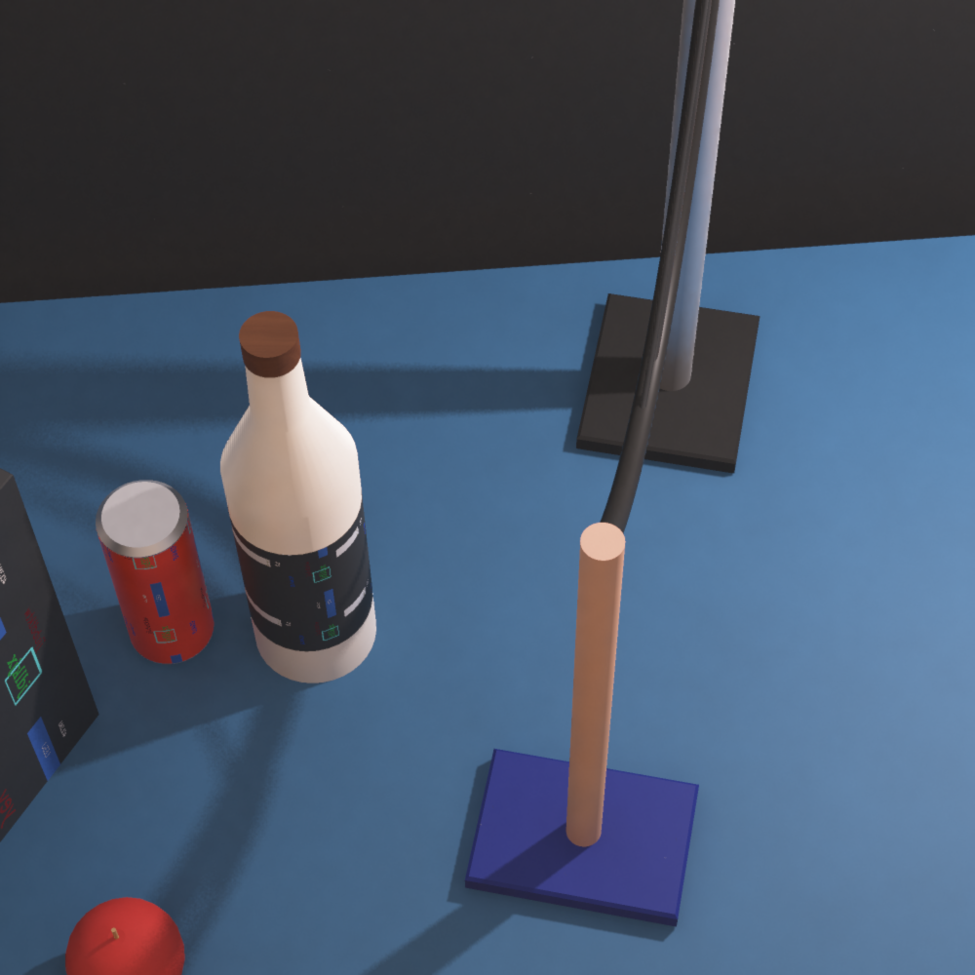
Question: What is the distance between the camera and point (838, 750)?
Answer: 1.3 m from the camera.

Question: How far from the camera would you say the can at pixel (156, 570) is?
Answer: The depth is 1.2 m.

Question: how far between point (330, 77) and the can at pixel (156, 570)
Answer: Roughly 0.4 m.

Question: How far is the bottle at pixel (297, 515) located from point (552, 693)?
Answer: It comes to 0.2 m.

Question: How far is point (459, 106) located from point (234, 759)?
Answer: About 0.5 m.

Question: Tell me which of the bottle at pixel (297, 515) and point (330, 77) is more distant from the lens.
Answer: Probably point (330, 77).

